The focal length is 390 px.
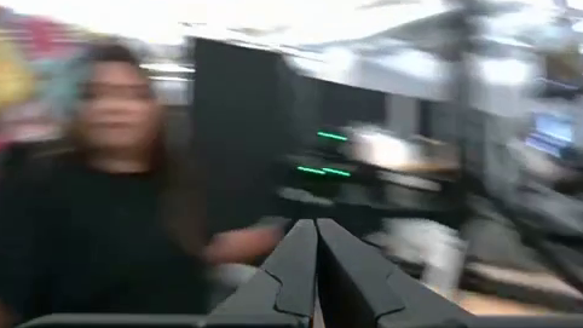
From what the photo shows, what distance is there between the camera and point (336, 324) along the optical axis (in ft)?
0.27

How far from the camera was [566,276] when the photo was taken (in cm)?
67.7

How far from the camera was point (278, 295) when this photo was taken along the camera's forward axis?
0.206 ft

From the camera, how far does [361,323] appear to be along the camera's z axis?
0.218ft

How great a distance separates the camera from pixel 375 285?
68mm

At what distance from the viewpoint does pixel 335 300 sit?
8.3cm

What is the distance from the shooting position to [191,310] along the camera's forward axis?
2.164 ft

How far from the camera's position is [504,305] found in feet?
2.17

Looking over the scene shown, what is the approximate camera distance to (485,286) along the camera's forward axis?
738 mm
